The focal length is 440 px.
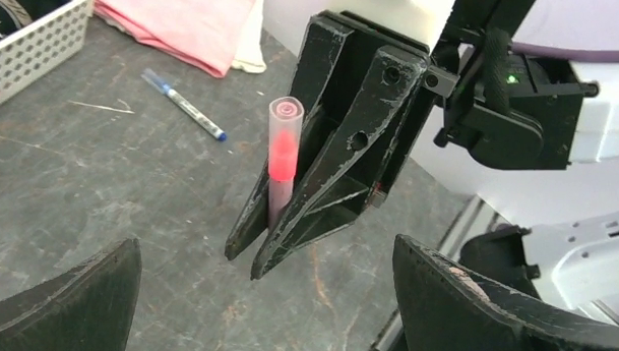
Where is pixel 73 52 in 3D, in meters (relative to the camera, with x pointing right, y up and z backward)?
(-0.282, 0.147, -0.505)

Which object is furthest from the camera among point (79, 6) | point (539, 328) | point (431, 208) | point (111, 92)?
point (431, 208)

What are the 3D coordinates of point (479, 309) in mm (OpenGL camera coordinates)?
(34, -27, -89)

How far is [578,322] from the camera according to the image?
83 mm

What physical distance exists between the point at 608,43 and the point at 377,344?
463 millimetres

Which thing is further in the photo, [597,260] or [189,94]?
[189,94]

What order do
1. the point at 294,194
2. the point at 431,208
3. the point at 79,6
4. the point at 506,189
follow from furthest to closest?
the point at 506,189 → the point at 431,208 → the point at 79,6 → the point at 294,194

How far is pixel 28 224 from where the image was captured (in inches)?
13.99

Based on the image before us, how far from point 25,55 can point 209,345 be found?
13.02 inches

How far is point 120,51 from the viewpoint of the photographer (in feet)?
1.82

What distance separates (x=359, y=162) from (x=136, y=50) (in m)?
0.45

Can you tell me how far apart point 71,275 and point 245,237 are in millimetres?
119

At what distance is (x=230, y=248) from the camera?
0.21 meters

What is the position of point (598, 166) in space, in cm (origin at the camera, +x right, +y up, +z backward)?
(39.1, 1.1, -63.0)

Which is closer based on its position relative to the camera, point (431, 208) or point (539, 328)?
point (539, 328)

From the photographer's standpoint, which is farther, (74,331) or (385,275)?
(385,275)

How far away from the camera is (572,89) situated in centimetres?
27.6

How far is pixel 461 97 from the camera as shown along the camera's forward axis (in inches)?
11.15

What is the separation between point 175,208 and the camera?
440mm

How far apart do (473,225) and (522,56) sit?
0.41 metres

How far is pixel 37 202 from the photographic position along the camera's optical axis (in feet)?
1.22

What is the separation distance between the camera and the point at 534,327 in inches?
3.05

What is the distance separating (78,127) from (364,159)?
1.144 feet
